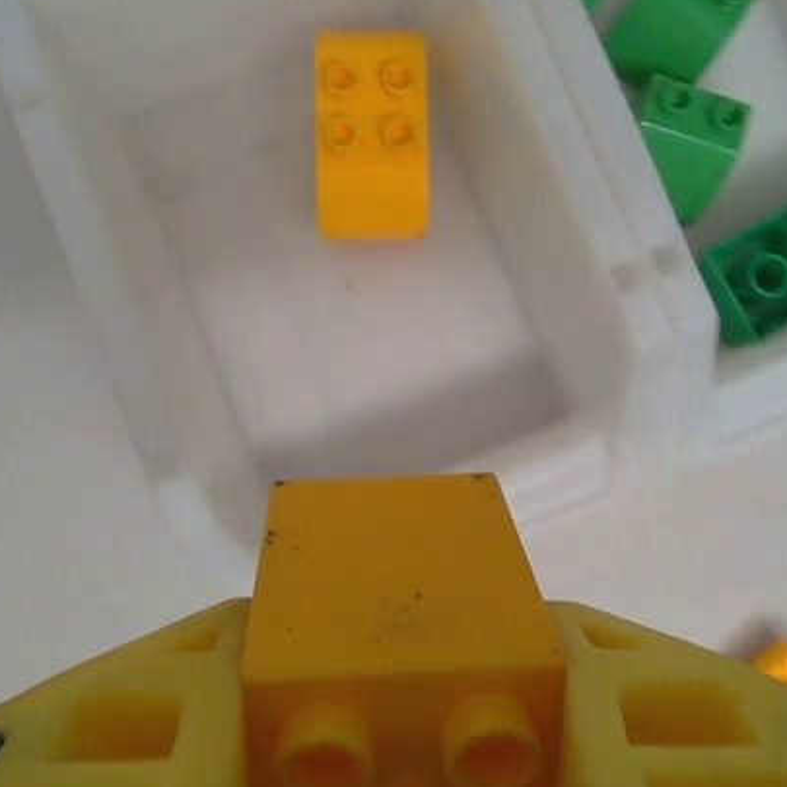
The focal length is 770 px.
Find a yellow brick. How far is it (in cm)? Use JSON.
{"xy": [389, 578], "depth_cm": 8.2}
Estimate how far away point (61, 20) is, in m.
0.183
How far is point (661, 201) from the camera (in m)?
0.175
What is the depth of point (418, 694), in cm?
7.1
